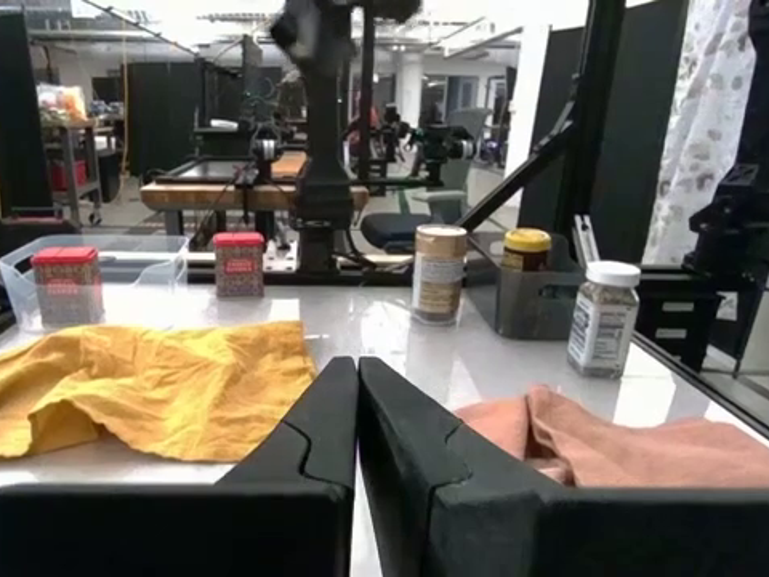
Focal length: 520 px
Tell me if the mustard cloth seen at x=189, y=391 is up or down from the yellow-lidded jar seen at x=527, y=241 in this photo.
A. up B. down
B
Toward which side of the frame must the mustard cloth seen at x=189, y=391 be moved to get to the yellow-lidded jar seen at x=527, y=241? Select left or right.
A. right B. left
A
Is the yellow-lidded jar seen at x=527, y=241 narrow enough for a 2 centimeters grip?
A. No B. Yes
A
